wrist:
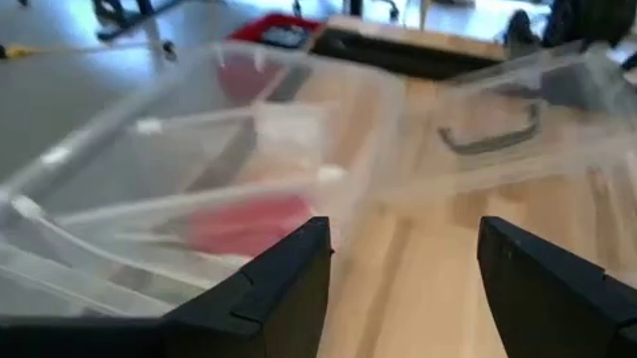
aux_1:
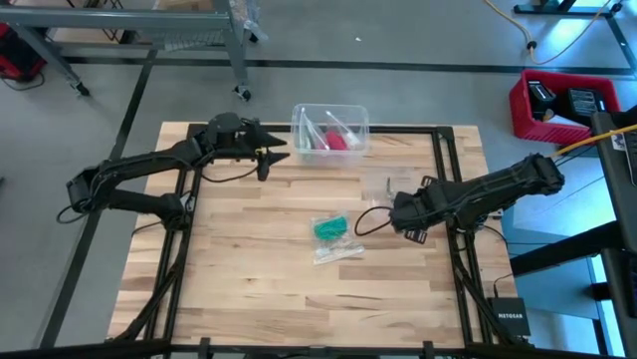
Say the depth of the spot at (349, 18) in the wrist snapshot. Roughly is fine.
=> 81 centimeters
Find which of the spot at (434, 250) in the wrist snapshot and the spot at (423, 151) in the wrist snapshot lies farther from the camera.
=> the spot at (423, 151) in the wrist snapshot
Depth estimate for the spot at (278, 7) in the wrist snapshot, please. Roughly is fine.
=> 316 centimeters
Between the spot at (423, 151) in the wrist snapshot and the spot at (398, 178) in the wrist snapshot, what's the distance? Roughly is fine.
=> 6 centimeters
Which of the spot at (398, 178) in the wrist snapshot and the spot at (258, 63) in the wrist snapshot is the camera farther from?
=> the spot at (398, 178) in the wrist snapshot
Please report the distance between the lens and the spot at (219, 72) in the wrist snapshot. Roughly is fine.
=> 36 centimeters
